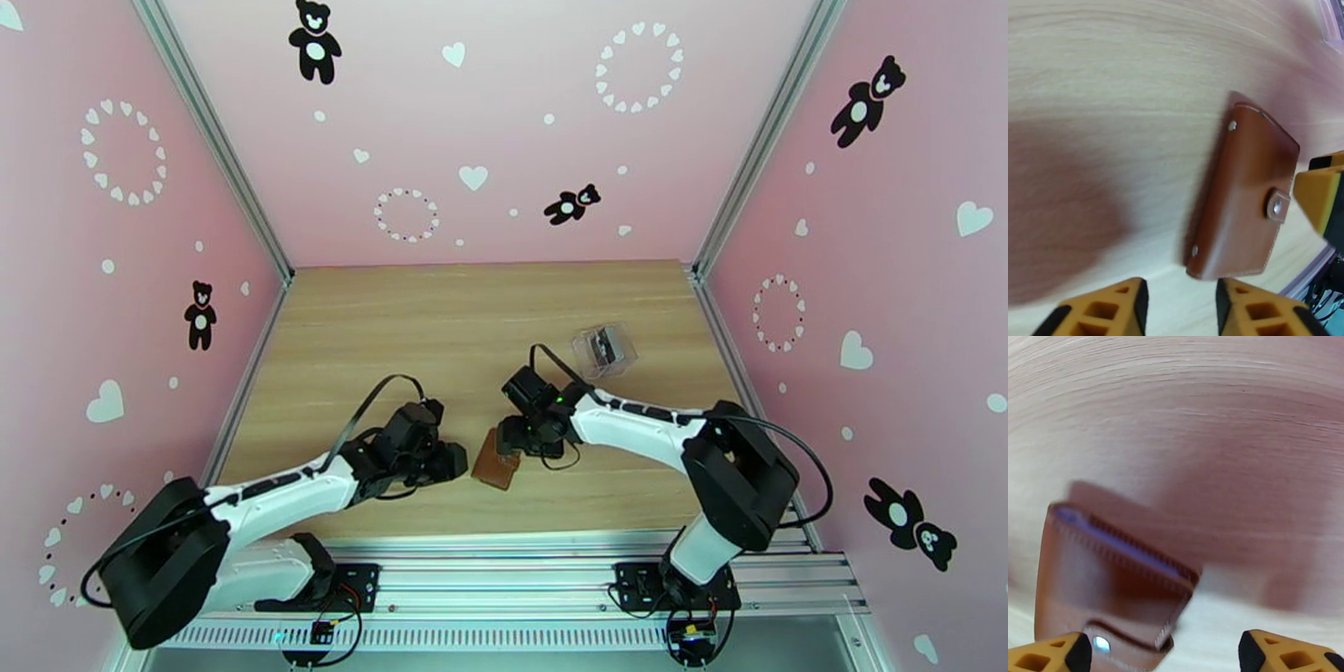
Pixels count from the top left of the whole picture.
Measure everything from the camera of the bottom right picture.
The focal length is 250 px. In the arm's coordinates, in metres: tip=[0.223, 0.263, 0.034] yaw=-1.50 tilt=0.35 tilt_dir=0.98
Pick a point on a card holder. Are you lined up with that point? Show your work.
Card holder: pixel (1106, 590)
Spot straight below the gripper: (1173, 633)
Error right in the image ~ -0.028 m
Error up in the image ~ 0.018 m
Image right, in the arm's axes = (cos(yaw), sin(yaw)) = (cos(-1.50), sin(-1.50)) = (0.071, -0.997)
Image up, in the arm's axes = (-sin(yaw), cos(yaw)) = (0.997, 0.071)
Move = error right * image right + error up * image up = -0.028 * (0.071, -0.997) + 0.018 * (0.997, 0.071) = (0.016, 0.029) m
Goal = tip + move = (0.223, 0.263) + (0.016, 0.029) = (0.239, 0.292) m
Distance to move = sqrt(0.016**2 + 0.029**2) = 0.033 m
Lined up (within 0.02 m)? 0.033 >= 0.02, so no
